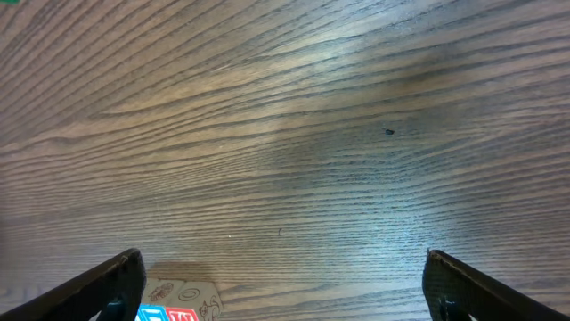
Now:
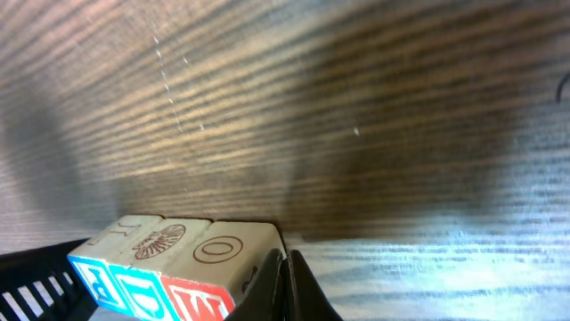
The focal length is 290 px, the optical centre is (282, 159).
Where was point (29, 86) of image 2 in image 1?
[81, 194]
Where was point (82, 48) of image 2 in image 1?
[118, 187]
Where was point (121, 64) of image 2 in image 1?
[137, 197]
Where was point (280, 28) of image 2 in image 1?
[203, 201]
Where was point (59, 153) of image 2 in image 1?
[89, 227]
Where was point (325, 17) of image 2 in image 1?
[217, 201]
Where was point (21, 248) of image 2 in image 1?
[34, 280]
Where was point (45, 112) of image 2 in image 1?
[87, 207]
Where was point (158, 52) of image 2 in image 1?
[155, 197]
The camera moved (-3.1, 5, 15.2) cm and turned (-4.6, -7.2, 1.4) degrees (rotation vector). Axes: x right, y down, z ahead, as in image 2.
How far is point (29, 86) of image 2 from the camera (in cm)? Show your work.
Match in image 1: (81, 194)
Lens distortion: small
With the camera's turn undone = (81, 194) rotated by (4.6, 7.2, -1.4) degrees = (133, 173)
Disparity in x = 133 - 29 = 104 px
Pixels from centre = 133 - 282 = -149 px
Depth = (focal length * move right - pixels from centre * move ahead) / disparity = (290 * (-3.1) - (-149) * 15.2) / 104 = (-899 - (-2264.8)) / 104 = 1365.8 / 104 = 13.1 cm
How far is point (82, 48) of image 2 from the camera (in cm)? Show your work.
Match in image 1: (118, 187)
Lens distortion: small
With the camera's turn undone = (118, 187) rotated by (4.6, 7.2, -1.4) degrees = (164, 166)
Disparity in y = 166 - 48 = 118 px
Pixels from centre = 166 - 159 = 7 px
Depth = (focal length * move down - pixels from centre * move ahead) / disparity = (290 * 5 - 7 * 15.2) / 118 = (1450 - 106.4) / 118 = 1343.6 / 118 = 11.4 cm
